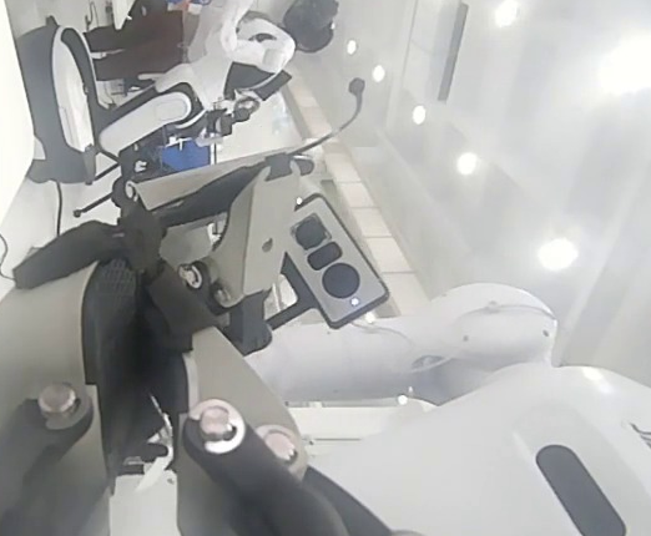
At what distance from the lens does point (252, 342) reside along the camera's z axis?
0.207 metres

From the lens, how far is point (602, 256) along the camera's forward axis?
16.388 ft

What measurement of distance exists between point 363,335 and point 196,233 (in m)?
0.427

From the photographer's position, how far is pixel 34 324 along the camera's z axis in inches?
4.08

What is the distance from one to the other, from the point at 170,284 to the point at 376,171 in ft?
22.045

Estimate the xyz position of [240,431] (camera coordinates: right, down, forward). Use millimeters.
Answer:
(-14, 27, 89)

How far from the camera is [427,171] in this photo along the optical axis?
21.016 feet

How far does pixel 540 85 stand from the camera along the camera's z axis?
17.457ft

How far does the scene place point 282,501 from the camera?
79 millimetres

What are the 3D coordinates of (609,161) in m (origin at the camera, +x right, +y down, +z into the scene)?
(1.896, -0.758, 4.919)

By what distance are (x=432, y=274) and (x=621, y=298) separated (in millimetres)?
1546

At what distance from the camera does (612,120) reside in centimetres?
488.4

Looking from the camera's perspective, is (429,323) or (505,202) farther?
(505,202)

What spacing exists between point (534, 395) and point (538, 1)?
5469 millimetres

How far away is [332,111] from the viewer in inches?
271.25

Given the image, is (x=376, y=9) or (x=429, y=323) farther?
(x=376, y=9)

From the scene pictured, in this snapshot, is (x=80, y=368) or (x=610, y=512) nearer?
(x=80, y=368)

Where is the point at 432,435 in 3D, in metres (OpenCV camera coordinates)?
(0.076, 0.138, 0.498)

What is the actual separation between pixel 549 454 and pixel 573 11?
17.281 feet

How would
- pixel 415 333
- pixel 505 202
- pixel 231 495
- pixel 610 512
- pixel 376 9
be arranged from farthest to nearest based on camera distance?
1. pixel 376 9
2. pixel 505 202
3. pixel 415 333
4. pixel 610 512
5. pixel 231 495

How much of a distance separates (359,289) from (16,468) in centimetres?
22.6

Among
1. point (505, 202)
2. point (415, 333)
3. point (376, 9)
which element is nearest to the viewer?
point (415, 333)

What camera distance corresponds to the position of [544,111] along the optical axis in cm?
532.1
